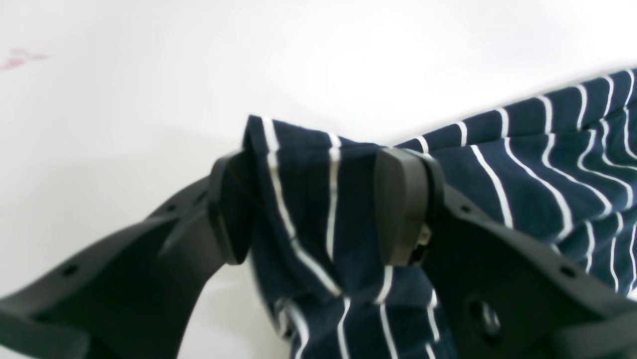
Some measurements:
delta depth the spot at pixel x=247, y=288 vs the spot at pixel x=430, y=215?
~2.8 in
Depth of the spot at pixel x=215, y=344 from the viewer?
~6.0 in
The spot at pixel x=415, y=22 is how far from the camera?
~5.5 in
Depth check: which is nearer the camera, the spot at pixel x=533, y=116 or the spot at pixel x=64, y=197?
the spot at pixel x=64, y=197
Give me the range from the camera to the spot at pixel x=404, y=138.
~5.9 in
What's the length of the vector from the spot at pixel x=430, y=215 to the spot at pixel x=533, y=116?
~4.9 in
